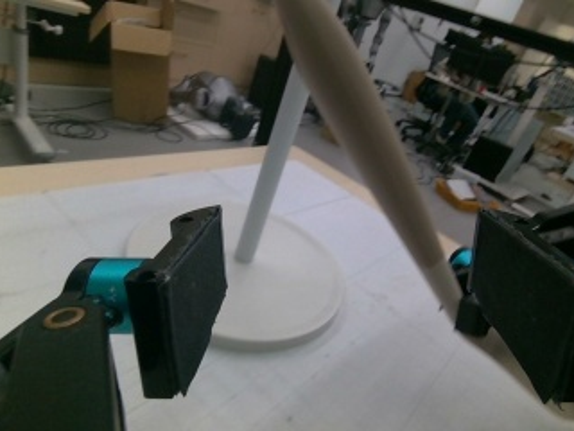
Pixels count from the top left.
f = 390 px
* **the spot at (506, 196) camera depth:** 317 centimetres.
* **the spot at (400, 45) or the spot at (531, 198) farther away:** The spot at (400, 45).
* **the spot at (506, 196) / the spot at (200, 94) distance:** 257 centimetres.
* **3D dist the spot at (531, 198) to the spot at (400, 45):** 197 centimetres.
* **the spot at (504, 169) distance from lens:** 327 centimetres.
